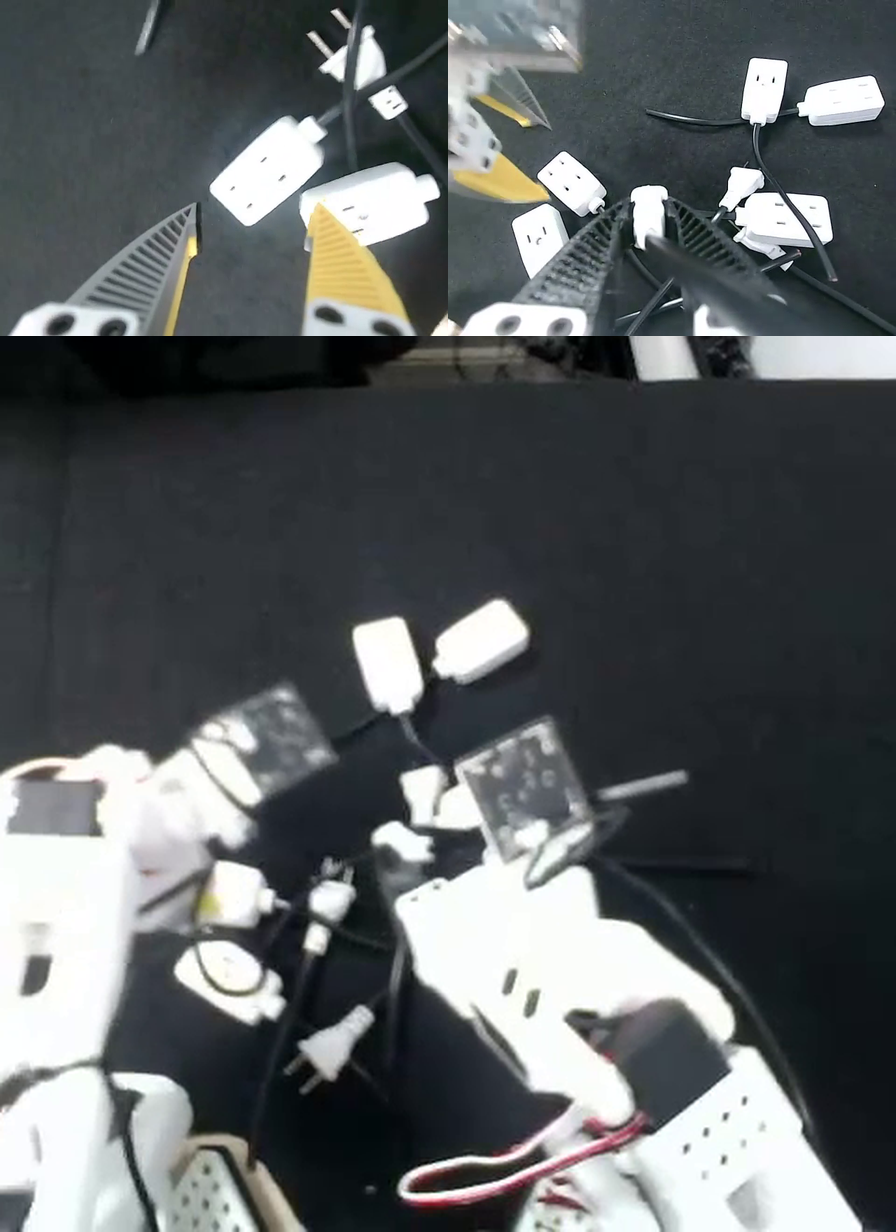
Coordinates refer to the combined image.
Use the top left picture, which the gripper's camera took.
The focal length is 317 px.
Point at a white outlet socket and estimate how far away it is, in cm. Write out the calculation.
Location: (269, 171)
Endpoints: (229, 210), (317, 124)
Span in pixels = sqrt((317 - 229)^2 + (210 - 124)^2) = 123 px
True span: about 5.9 cm
Depth = focal length * true span / span in pixels = 317 * 5.9 / 123 = 15.2 cm
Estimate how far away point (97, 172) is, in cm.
19.8
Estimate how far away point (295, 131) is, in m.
0.142
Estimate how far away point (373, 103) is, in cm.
14.6
